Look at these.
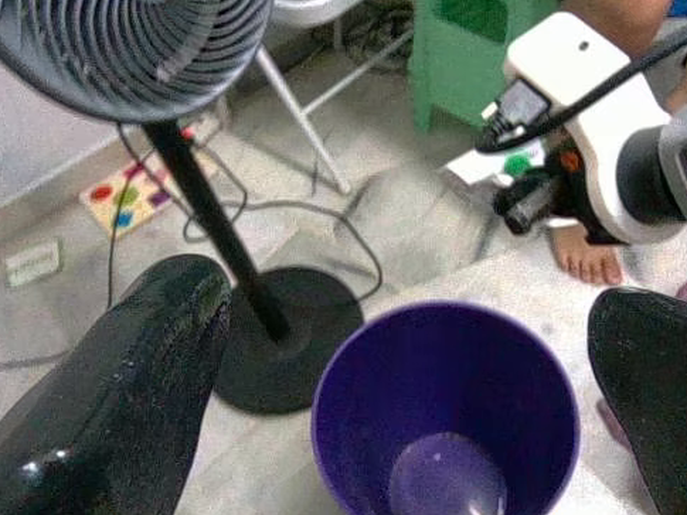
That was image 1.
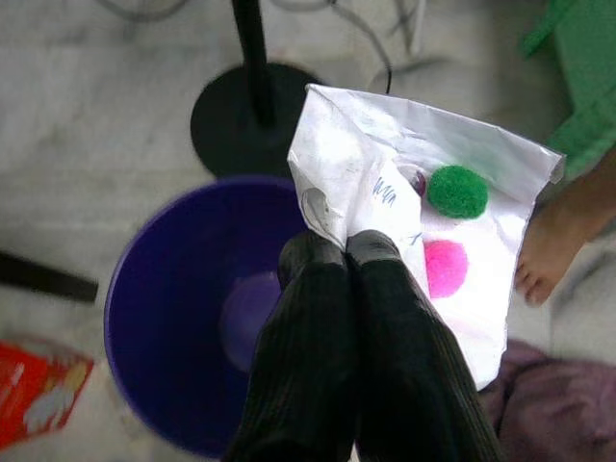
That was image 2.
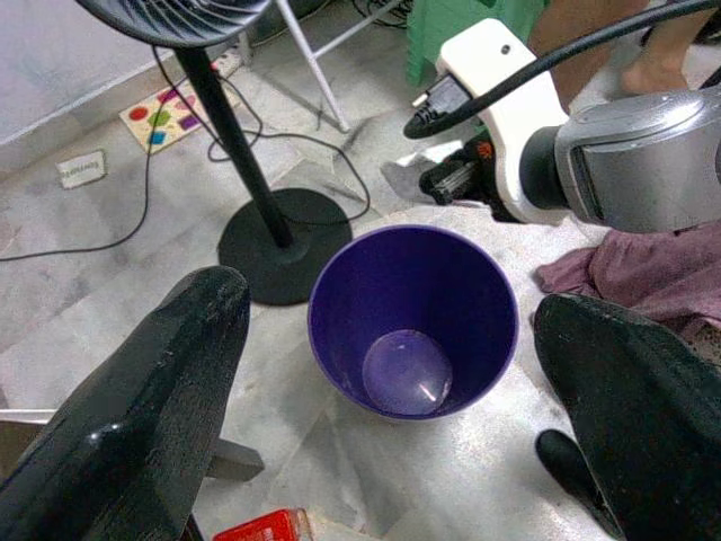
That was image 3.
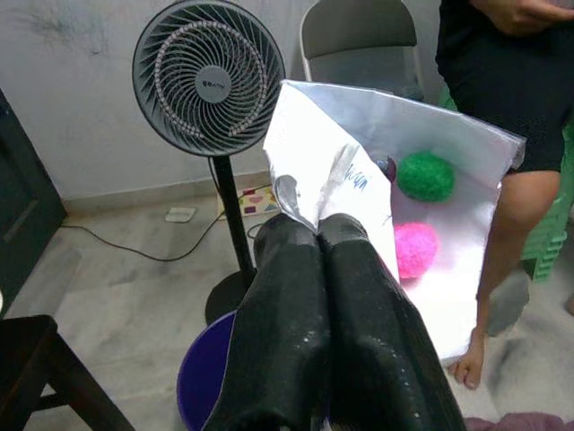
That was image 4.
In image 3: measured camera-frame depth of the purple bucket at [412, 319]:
822 millimetres
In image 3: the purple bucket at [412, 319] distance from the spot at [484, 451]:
248 millimetres
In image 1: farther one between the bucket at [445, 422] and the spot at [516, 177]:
the bucket at [445, 422]
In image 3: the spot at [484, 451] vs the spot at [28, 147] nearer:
the spot at [484, 451]
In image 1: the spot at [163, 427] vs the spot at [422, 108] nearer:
the spot at [163, 427]
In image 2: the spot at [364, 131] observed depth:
125 millimetres
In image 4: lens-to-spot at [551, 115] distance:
616 millimetres
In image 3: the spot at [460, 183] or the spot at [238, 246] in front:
the spot at [460, 183]
